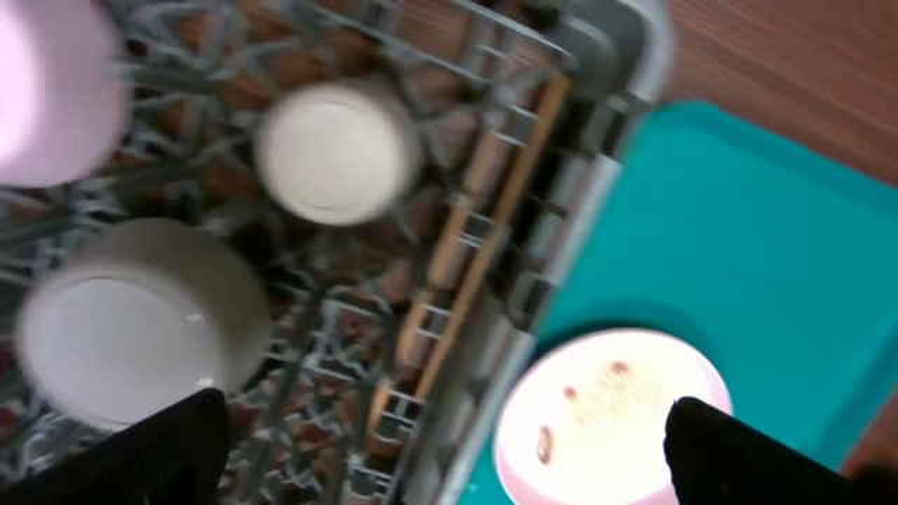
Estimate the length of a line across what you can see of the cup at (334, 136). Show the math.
Actual size ≈ 5.7 cm
Opposite edges: (321, 84), (356, 224)
Size in pixels = √((356 − 321)² + (224 − 84)²) = 144 px
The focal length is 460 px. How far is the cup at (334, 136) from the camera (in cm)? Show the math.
Depth = focal length × actual size / size in pixels = 460 × 5.7 / 144 = 18.2 cm
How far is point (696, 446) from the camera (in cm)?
8.5
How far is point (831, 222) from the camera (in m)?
0.338
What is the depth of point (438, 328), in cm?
32.0
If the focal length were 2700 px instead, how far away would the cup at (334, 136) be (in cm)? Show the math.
Depth = focal length × actual size / size in pixels = 2700 × 5.7 / 144 = 106.9 cm
